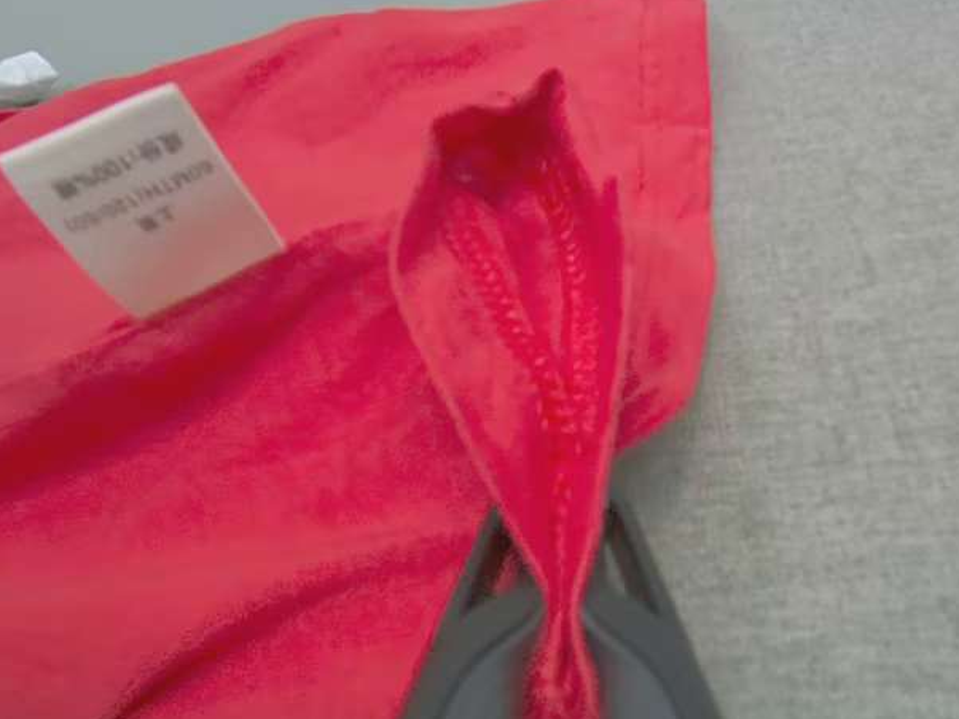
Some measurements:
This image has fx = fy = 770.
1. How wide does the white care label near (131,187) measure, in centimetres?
3.3
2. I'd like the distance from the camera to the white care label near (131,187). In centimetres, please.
13.7
